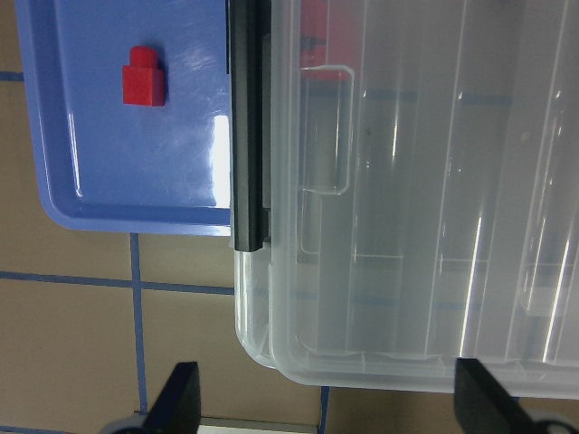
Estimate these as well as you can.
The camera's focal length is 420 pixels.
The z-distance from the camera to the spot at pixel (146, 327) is 0.53 m.
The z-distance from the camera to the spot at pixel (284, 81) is 0.28 m.
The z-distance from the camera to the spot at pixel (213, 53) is 0.43 m.
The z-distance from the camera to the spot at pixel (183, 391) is 0.12 m.
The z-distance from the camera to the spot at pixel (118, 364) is 0.55 m.
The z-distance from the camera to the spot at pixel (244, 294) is 0.32 m.
